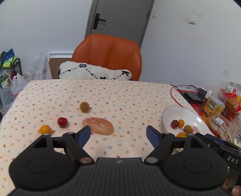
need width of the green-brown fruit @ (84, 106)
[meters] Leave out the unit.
0.024
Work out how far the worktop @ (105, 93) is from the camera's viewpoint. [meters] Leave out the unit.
0.381
